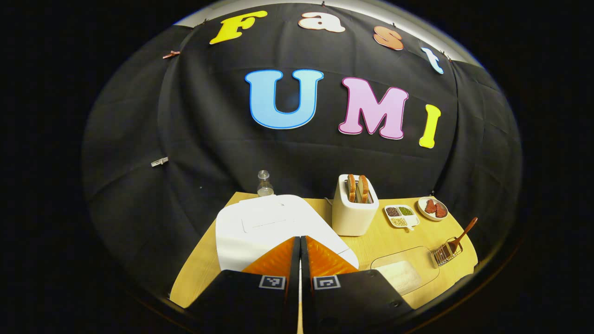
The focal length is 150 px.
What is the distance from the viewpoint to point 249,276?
0.06 meters

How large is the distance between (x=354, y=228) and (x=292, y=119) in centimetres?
52.3

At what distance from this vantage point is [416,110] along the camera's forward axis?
52.0cm

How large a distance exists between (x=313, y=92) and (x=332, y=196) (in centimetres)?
56.8

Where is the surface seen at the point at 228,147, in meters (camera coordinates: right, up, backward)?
(-0.313, 0.116, -0.611)

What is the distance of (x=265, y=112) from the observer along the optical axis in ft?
1.85

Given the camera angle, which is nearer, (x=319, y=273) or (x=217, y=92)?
(x=319, y=273)

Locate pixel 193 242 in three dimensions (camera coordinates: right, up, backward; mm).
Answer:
(-685, -539, -674)

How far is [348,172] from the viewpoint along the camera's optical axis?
677mm

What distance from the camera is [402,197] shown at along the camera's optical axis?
0.74m

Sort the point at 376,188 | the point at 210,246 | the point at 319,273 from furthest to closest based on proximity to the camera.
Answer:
the point at 376,188
the point at 210,246
the point at 319,273

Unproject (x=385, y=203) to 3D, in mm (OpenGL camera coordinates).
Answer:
(424, -187, -608)

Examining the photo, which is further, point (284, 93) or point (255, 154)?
point (255, 154)

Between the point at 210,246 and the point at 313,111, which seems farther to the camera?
the point at 313,111

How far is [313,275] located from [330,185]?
648 mm

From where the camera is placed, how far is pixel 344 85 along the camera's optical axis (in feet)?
1.68

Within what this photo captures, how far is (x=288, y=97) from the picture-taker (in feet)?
1.79

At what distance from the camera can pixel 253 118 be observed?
0.58m

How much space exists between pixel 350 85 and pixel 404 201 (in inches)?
27.20

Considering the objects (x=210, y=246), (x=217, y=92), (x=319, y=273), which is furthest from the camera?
(x=217, y=92)

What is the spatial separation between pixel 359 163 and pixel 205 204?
0.89m

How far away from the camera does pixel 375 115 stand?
1.832 ft

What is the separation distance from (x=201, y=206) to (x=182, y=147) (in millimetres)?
405
